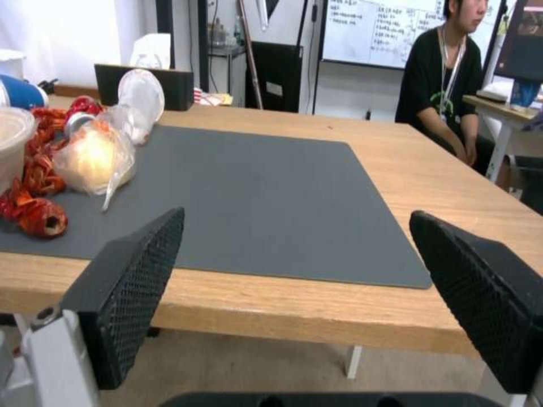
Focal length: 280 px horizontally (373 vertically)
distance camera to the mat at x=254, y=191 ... 15.5 inches
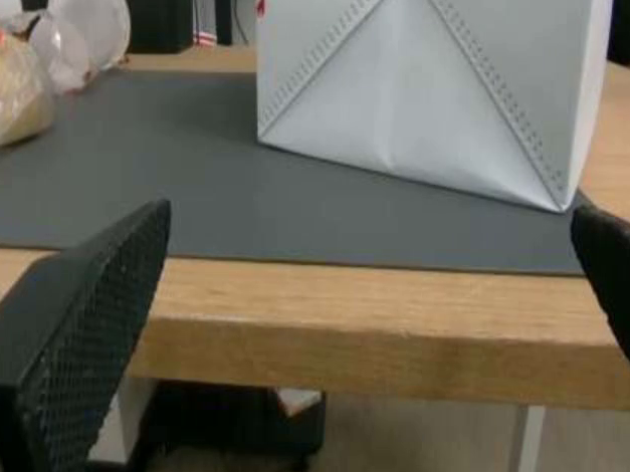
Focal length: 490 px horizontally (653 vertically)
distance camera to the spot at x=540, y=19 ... 9.1 inches
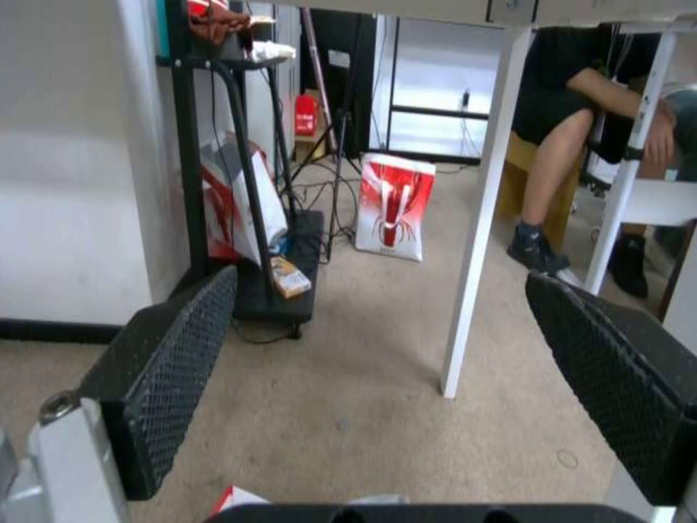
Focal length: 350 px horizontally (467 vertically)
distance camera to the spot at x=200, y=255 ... 41.1 inches
